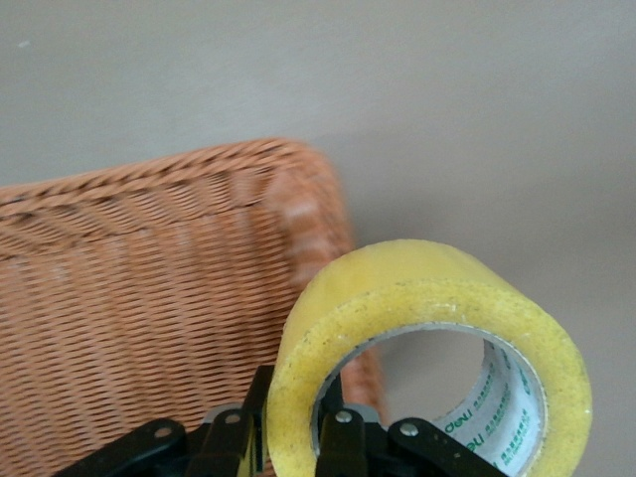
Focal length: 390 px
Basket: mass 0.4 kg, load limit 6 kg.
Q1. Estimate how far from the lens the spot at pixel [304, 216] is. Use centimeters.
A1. The depth is 24.1 cm.

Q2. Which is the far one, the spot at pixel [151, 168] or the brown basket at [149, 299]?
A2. The brown basket at [149, 299].

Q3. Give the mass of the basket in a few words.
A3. 0.4 kg

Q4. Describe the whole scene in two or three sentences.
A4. A roll of yellow tape is at the black gripper, in front of a plain grey surface. A brown woven basket sits to the left, partly cut off by the edge of the photo. Green printing is visible on the white inner core of the roll.

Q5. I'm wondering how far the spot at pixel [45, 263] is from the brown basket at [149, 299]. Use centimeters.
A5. Somewhere around 7.2 cm.

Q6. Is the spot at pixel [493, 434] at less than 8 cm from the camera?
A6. No.

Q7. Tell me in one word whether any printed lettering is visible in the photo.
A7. Yes

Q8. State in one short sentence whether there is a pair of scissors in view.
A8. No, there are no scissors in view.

